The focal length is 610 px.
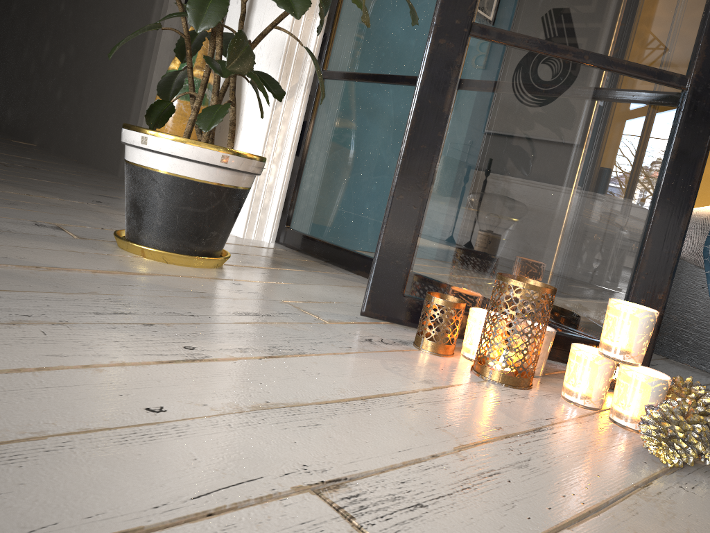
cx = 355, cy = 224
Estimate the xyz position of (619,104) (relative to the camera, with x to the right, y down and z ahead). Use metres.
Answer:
(0.56, -0.26, 1.31)

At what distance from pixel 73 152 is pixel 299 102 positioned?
7.85 feet

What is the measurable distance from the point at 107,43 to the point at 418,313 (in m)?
3.26

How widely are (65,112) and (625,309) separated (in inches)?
159

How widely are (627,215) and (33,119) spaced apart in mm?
4462

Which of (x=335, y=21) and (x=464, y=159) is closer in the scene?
(x=464, y=159)

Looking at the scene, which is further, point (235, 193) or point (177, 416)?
point (235, 193)

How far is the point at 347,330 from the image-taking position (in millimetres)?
1219

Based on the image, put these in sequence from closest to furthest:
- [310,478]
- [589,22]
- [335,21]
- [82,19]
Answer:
[310,478] < [589,22] < [335,21] < [82,19]

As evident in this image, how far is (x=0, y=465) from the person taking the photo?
1.61 ft

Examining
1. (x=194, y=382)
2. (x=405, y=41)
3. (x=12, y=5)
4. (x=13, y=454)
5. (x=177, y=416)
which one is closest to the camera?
(x=13, y=454)

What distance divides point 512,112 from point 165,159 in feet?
2.55

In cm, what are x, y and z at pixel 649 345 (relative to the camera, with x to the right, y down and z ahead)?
(64, 26, 134)

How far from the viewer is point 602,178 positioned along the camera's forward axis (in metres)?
1.32

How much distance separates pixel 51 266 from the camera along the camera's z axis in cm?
115

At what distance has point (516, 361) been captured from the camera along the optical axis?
1195mm

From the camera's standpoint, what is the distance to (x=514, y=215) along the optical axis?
132 cm

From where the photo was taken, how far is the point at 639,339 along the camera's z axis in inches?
39.9

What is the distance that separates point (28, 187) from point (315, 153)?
1012mm

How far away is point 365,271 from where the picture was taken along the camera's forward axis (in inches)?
76.6

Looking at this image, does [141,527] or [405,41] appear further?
[405,41]

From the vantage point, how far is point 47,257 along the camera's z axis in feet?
3.98

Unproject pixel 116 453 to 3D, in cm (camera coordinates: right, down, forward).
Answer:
(-21, 21, 55)
